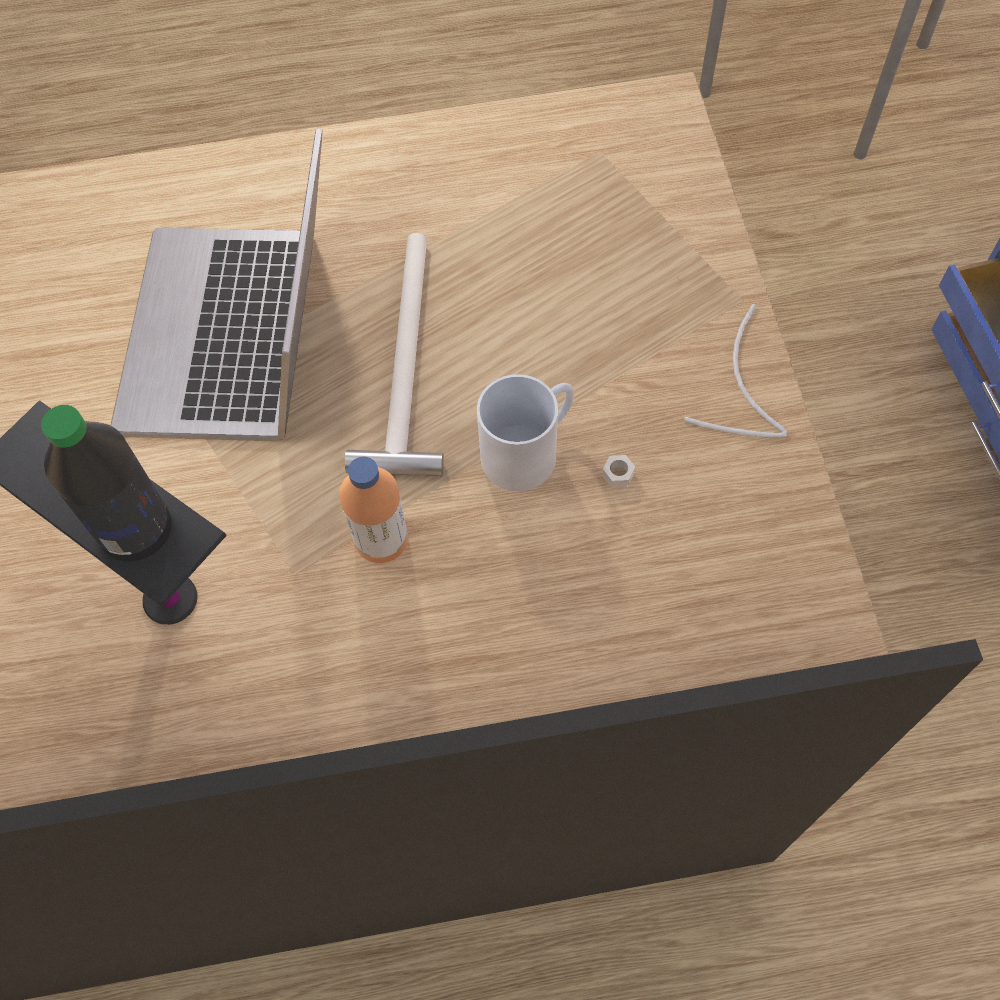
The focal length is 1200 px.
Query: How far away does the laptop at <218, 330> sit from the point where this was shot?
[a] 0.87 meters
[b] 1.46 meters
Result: [b]
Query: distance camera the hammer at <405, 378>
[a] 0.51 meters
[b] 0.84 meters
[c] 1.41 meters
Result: [c]
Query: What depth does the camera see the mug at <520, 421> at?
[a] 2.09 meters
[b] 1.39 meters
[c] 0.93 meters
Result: [b]
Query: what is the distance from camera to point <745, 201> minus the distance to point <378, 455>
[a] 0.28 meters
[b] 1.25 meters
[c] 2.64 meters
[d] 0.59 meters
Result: [b]
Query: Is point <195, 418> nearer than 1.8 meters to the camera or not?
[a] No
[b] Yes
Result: [b]
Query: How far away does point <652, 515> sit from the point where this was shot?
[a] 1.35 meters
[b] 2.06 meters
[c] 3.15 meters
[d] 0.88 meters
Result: [a]
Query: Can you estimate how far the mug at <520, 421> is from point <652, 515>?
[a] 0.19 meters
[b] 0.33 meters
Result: [a]
